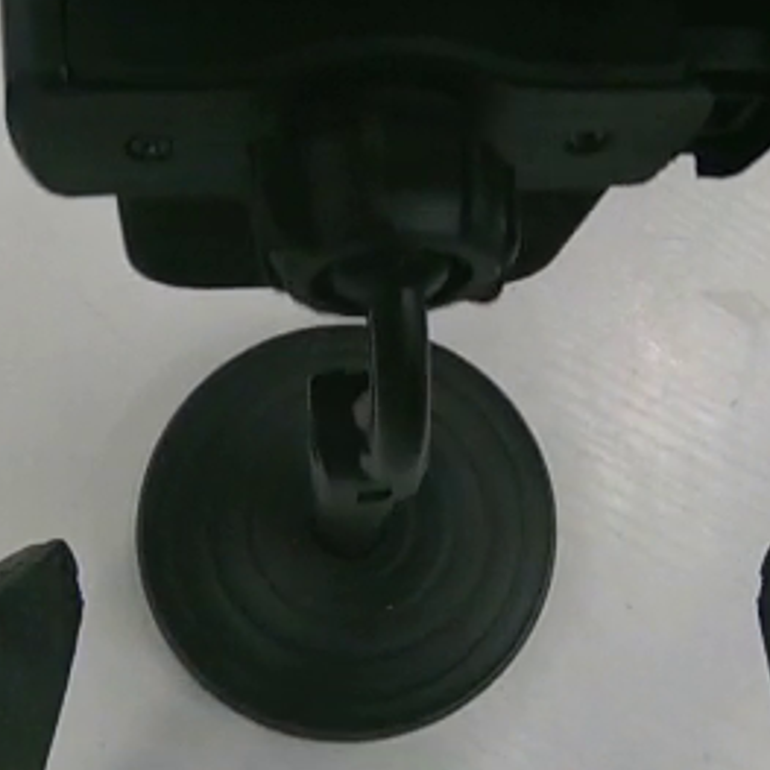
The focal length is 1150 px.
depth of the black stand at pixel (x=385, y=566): 0.305m
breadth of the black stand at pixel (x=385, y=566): 0.112m
